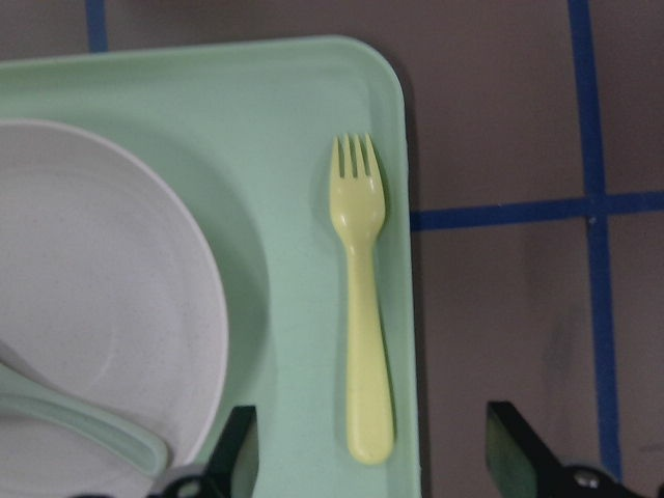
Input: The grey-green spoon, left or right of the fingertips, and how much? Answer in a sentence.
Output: Seen from the wrist camera, the grey-green spoon is offset from the fingertips by 0.162 m left.
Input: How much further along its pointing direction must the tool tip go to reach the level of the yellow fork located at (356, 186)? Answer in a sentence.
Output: Along where the gripper points, the separation between its tips and the yellow fork is 0.077 m.
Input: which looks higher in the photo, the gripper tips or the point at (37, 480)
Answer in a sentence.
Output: In the photo, the gripper tips appear higher than the point at (37, 480).
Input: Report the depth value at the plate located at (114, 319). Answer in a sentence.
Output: Looking through the camera, the plate located at (114, 319) is about 0.234 m away.
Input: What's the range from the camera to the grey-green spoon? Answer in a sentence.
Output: The z-distance from the camera to the grey-green spoon is 0.231 m.
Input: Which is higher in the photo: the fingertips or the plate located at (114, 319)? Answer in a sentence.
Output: The plate located at (114, 319) is higher in the photo.
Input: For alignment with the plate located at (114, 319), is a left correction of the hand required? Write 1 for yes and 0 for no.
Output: 1
